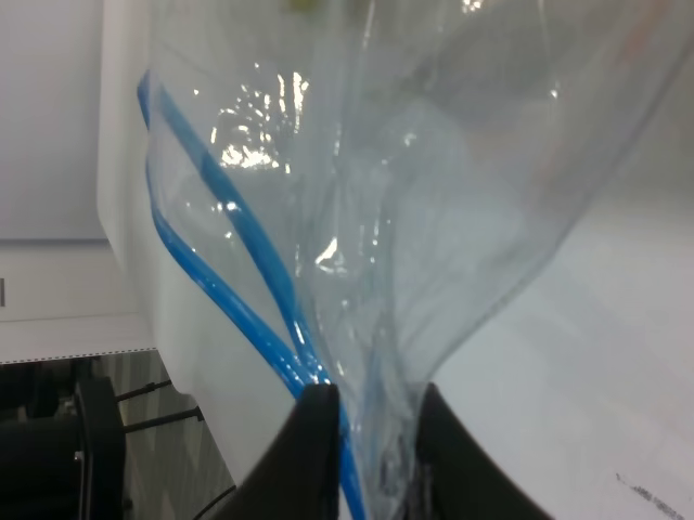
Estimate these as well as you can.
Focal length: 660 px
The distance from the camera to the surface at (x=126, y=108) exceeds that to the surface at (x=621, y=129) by 46.5 cm.
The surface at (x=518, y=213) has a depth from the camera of 19.6 cm.
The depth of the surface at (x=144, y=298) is 59.5 cm.
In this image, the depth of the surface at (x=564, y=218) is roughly 17.5 cm.
